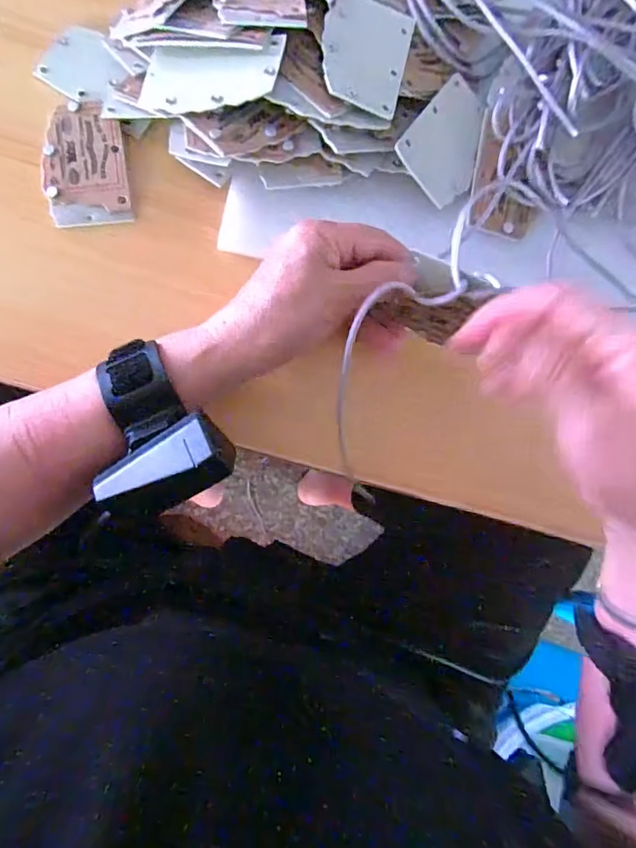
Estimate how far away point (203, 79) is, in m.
0.291
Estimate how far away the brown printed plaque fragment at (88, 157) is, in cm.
32.2
